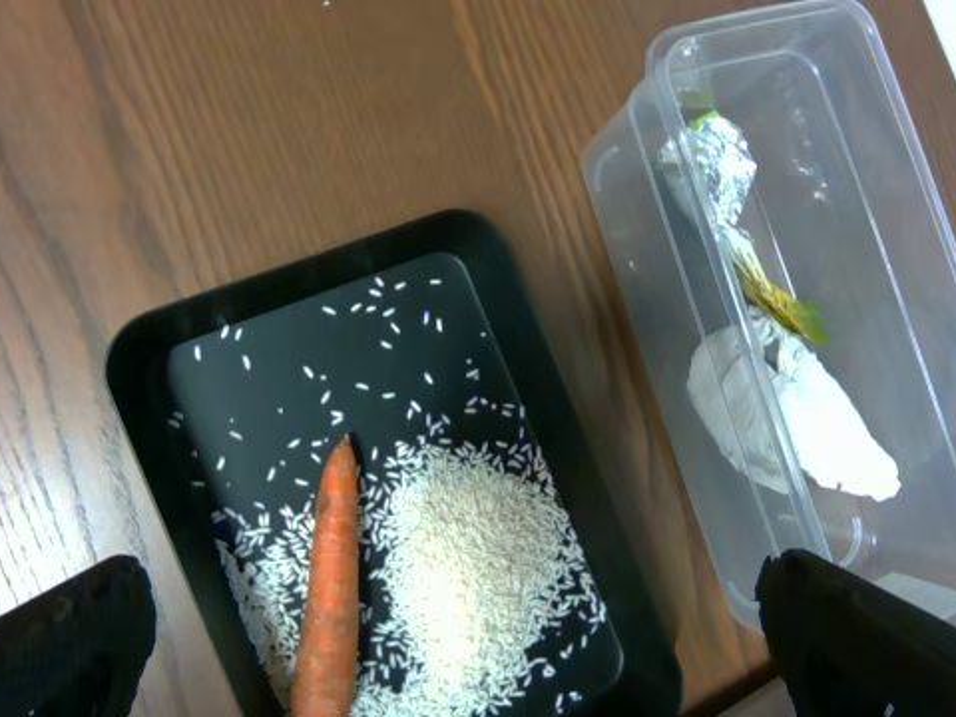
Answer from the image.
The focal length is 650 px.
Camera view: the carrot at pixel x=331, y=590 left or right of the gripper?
left
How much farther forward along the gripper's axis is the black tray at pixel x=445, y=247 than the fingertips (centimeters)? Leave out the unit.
25.5
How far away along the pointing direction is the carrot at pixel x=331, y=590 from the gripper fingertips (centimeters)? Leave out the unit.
14.4
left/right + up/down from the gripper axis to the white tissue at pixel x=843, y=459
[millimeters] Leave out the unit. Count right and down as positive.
[210, 127]
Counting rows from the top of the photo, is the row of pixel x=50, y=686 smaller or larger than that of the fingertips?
larger
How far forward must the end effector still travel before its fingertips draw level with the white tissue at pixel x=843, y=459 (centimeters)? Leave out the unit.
21.5
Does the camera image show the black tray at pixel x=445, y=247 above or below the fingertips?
above
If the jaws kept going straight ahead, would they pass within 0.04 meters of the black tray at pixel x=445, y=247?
yes
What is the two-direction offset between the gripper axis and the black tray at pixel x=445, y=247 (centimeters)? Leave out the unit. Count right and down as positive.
[-0.3, 2.4]
